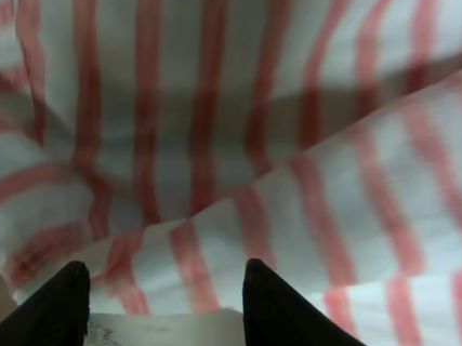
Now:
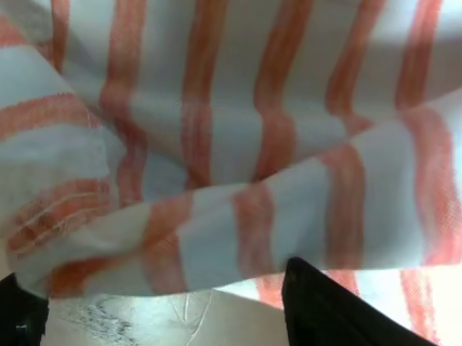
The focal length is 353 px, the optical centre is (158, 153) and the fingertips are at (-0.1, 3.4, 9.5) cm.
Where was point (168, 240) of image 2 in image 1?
[125, 267]
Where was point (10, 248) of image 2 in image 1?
[11, 278]
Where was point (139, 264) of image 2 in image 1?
[104, 286]
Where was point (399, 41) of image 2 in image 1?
[294, 98]
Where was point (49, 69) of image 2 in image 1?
[32, 146]
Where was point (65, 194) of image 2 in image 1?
[48, 237]
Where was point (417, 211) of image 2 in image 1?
[309, 232]
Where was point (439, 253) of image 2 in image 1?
[335, 263]
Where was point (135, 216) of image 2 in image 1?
[101, 250]
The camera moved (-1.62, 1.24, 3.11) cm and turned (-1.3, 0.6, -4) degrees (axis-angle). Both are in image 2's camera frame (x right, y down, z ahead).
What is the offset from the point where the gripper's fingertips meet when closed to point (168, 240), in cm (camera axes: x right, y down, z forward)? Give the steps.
Same point in image 1: (125, 267)
Lens distortion: small
Without the rotation = (125, 267) rotated by (1.3, -0.6, 4) degrees = (114, 256)
Disparity in x = 114 - 168 = -54 px
Pixels from centre = 114 - 158 = -44 px
Depth = (focal length * move right - pixels from centre * move ahead) / disparity = (353 * (-1.62) - (-44) * 3.11) / (-54) = (-571.86 - (-136.84)) / (-54) = -435.02 / (-54) = 8.1 cm
Right of the camera = (x - centre x) * depth / focal length = (168 - 158) * 8.1 / 353 = 0.2 cm
Down from the camera = (y - centre y) * depth / focal length = (240 - 153) * 8.1 / 353 = 2.0 cm
From the fingertips = (right, down, depth) - fingertips = (0.2, 2.0, 8.1) - (-0.1, 3.4, 9.5) = (0.3, -1.4, -1.4) cm
Between the fingers? no
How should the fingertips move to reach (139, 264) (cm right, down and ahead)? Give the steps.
Same point in image 1: (104, 286)
Lens distortion: small
Without the rotation = (104, 286) rotated by (1.3, -0.6, 4) degrees = (92, 273)
Disparity in x = 92 - 139 = -47 px
Pixels from centre = 92 - 158 = -66 px
Depth = (focal length * move right - pixels from centre * move ahead) / disparity = (353 * (-1.62) - (-66) * 3.11) / (-47) = (-571.86 - (-205.26)) / (-47) = -366.6 / (-47) = 7.8 cm
Right of the camera = (x - centre x) * depth / focal length = (139 - 158) * 7.8 / 353 = -0.4 cm
Down from the camera = (y - centre y) * depth / focal length = (264 - 153) * 7.8 / 353 = 2.5 cm
From the fingertips = (right, down, depth) - fingertips = (-0.4, 2.5, 7.8) - (-0.1, 3.4, 9.5) = (-0.3, -0.9, -1.7) cm
Between the fingers? maybe
